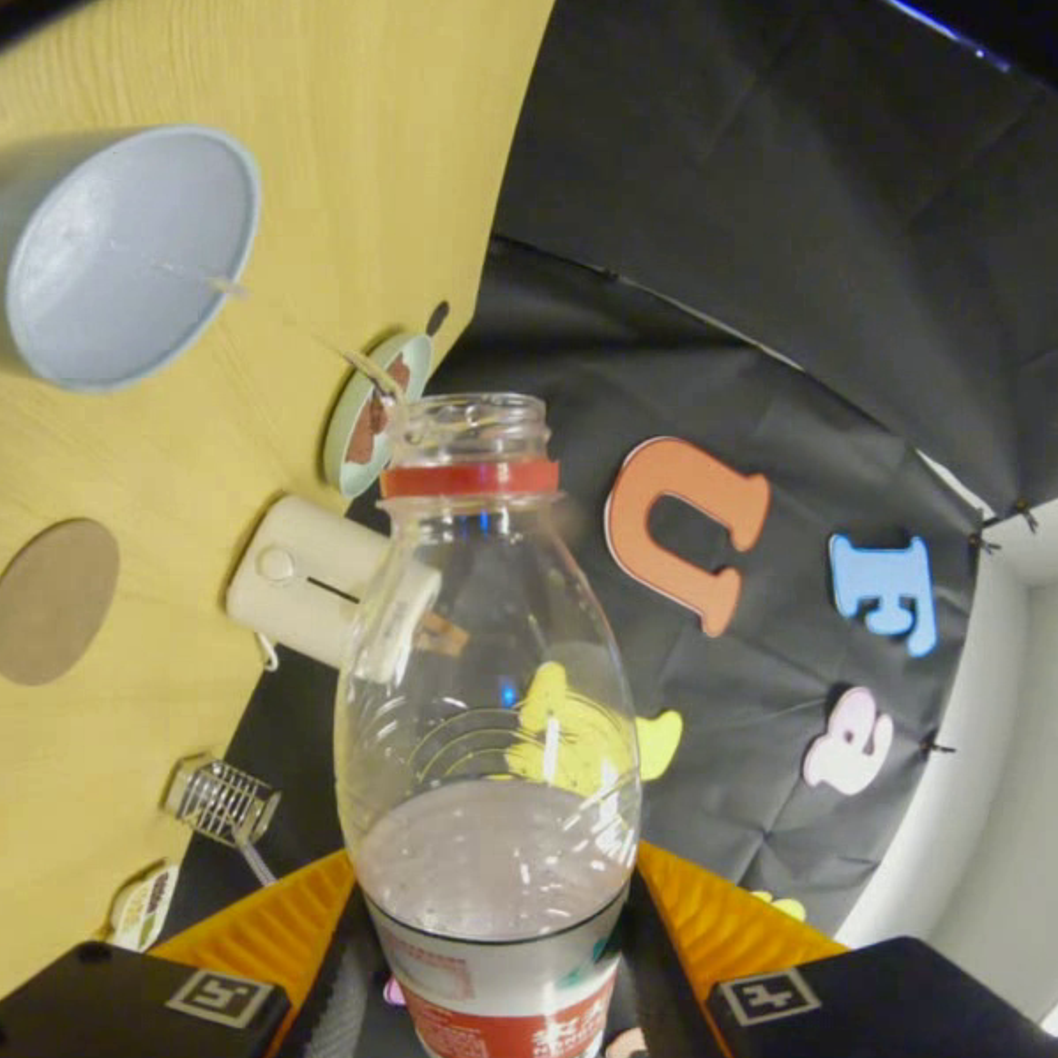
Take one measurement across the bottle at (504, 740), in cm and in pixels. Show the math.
Real size ≈ 5.5 cm
Opposite edges: (336, 753), (632, 731)
Size in pixels = √((632 − 336)² + (753 − 731)²) = 297 px
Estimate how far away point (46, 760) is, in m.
0.284
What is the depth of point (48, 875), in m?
0.299
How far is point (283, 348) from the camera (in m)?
0.366
